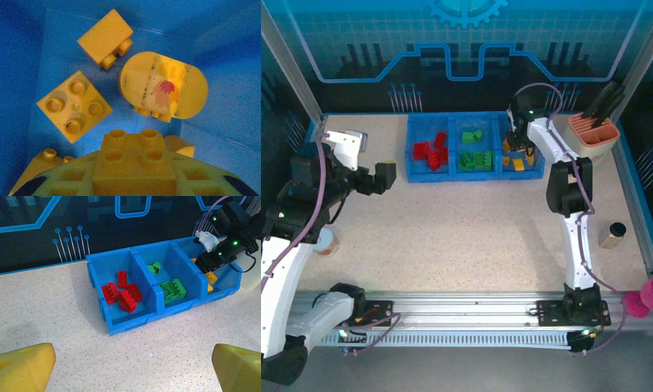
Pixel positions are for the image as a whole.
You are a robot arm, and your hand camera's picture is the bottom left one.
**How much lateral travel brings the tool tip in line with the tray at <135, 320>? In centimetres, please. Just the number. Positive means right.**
0.6

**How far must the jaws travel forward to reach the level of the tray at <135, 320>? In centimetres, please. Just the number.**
28.2

